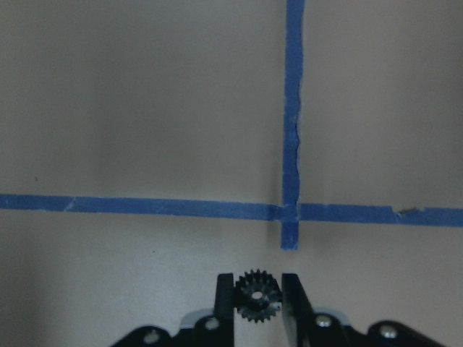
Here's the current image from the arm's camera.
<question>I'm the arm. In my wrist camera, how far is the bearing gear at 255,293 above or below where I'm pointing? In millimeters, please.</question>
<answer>Up by 2 mm</answer>
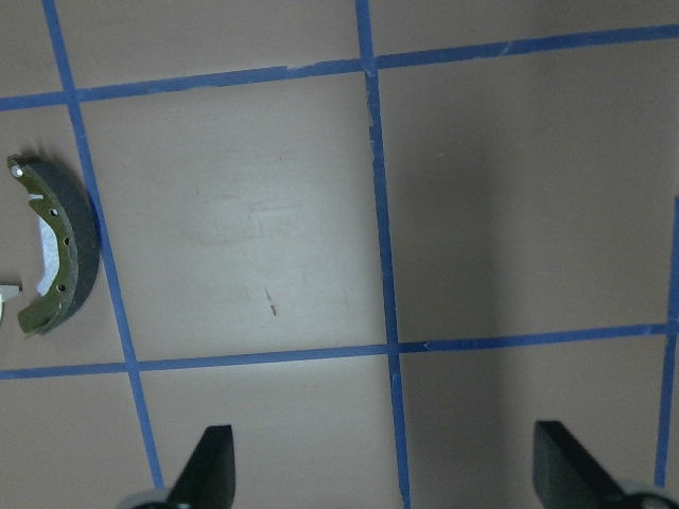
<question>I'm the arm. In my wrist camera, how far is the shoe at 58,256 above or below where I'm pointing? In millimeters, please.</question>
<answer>Up by 29 mm</answer>
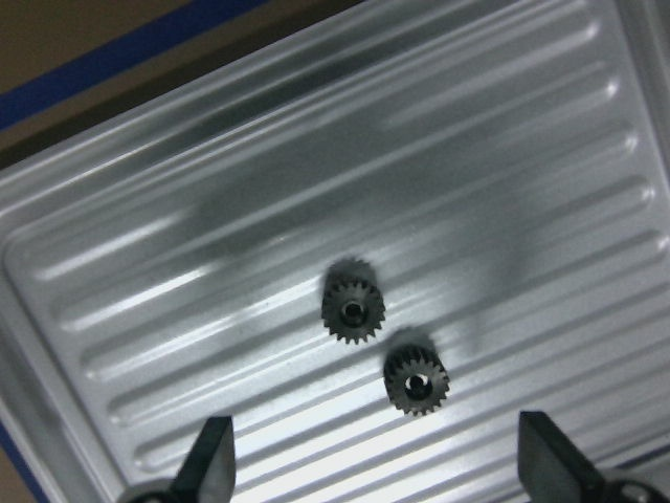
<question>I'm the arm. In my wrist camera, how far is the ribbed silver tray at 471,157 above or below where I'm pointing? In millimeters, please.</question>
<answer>Up by 88 mm</answer>
